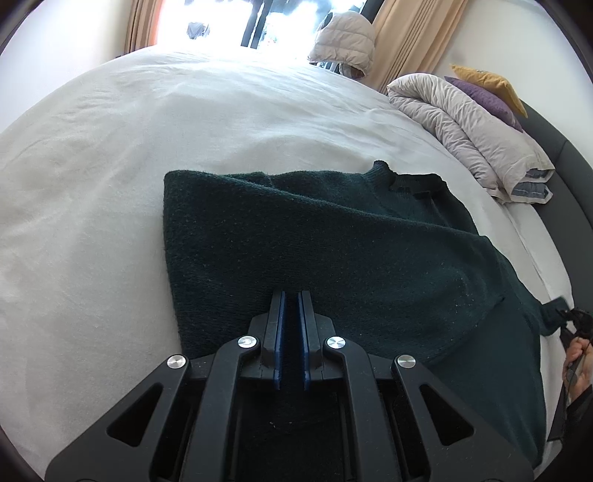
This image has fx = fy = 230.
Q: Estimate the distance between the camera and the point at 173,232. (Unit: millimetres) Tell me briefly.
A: Close to 119 millimeters.
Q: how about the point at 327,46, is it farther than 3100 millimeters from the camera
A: Nope.
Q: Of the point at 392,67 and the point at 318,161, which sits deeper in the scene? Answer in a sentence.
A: It's the point at 392,67.
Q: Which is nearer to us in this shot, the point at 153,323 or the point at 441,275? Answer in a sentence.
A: It looks like the point at 153,323 is nearer.
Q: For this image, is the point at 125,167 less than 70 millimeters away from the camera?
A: Nope.
